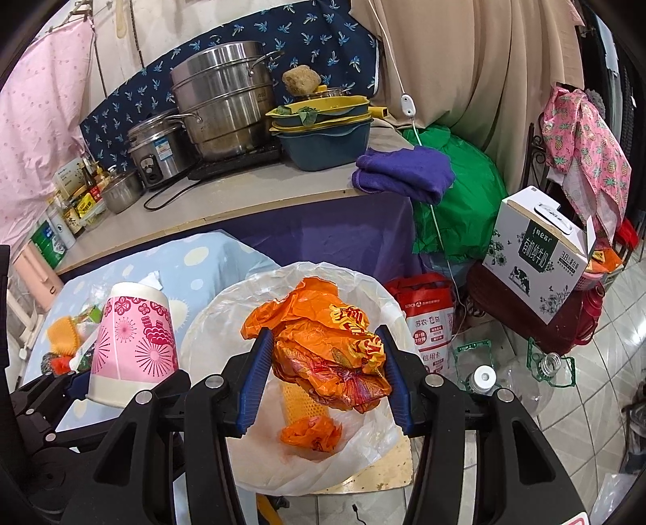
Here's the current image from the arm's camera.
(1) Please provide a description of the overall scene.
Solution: The scene is a crowded domestic kitchen area with steel pots, stacked tubs and various bottles on a counter. Fabric hangs along the walls, and a white box, bags and clear bottles are gathered to the right above a tiled floor. In the foreground, a black gripper holds an orange wrapper above a lined bin.
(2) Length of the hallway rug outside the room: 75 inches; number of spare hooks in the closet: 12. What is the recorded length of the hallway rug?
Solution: 75 inches.
(3) Which is nearest the camera out of point <332, 105> and the crumpled orange plastic bag @ <331, 351>?
Solution: crumpled orange plastic bag @ <331, 351>
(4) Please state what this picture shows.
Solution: A black gripper with blue pads holds a crumpled orange wrapper over a bin lined with a white plastic bag in a cluttered kitchen area.
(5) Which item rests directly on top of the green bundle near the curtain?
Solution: A folded purple cloth.
(6) How far apart, point to point, are the crumpled orange plastic bag @ <331, 351> and the lined trash bin @ <363, 291> in inches? Round it.
Solution: 7
